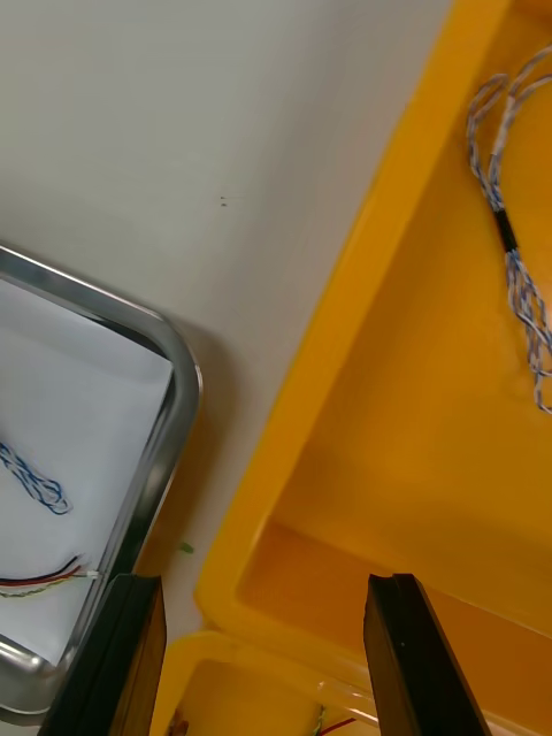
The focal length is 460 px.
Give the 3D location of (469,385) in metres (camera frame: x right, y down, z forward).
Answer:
(0.101, 0.009, 0.225)

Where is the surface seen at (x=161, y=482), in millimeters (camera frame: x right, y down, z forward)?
(-50, 55, 219)

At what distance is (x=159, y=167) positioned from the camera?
0.219 meters

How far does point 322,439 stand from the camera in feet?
0.785

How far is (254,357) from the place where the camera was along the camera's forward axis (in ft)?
0.772

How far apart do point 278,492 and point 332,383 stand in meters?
0.048

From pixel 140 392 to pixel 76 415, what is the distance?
0.130 feet

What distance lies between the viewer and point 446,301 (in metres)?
0.218

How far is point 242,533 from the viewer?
0.597ft

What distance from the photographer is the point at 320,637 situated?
191 mm

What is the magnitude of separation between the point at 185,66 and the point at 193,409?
0.160m

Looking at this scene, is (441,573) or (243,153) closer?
(243,153)

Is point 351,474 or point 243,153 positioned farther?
point 351,474

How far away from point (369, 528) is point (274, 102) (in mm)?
221

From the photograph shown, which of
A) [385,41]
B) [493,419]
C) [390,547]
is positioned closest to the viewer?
[385,41]

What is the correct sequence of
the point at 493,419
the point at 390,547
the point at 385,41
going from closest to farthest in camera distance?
1. the point at 385,41
2. the point at 493,419
3. the point at 390,547

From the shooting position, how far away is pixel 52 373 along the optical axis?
0.794 feet

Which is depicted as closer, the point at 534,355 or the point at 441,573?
the point at 534,355

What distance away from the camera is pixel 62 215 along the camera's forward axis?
0.228 m

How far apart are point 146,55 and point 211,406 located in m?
0.172

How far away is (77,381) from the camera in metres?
0.241

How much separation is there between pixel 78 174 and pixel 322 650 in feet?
0.812

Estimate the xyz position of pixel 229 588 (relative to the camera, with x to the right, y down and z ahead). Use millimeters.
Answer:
(-15, 92, 188)
